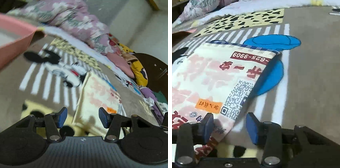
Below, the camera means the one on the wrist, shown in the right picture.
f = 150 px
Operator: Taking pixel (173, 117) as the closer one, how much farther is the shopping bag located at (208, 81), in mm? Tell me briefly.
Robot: Roughly 34 millimetres farther from the camera.
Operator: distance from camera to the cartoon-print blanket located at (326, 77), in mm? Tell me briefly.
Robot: 171 millimetres from the camera.
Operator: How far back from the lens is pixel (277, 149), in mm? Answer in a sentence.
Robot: I'd estimate 68 millimetres.
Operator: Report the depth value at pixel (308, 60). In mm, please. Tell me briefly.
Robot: Approximately 207 millimetres.
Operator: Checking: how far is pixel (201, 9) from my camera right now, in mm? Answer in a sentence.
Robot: The camera is 956 millimetres from pixel (201, 9).
